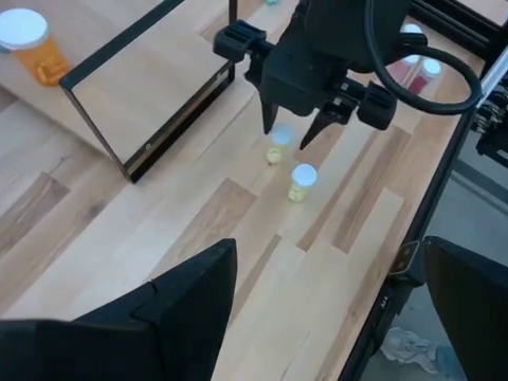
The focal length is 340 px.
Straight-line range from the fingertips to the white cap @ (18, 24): 39.7 centimetres.
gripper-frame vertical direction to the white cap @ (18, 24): Up.
